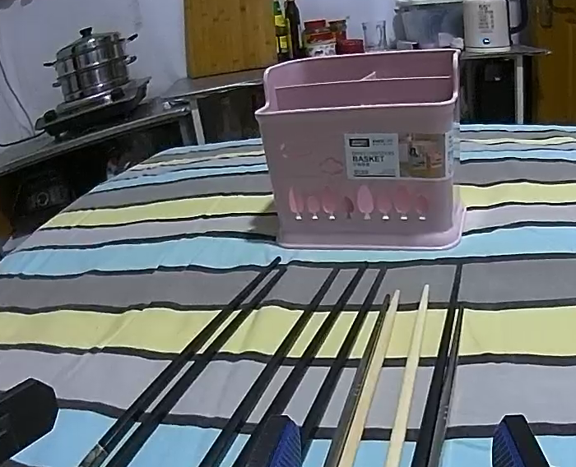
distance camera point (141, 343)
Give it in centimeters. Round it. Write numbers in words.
Thirty-two centimetres

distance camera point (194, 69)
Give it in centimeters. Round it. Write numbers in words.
One hundred seventy-four centimetres

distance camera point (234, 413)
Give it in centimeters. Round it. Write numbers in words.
Twenty-five centimetres

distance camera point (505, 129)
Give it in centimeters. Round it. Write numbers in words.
Sixty-seven centimetres

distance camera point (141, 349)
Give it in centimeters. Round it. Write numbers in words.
Thirty-one centimetres

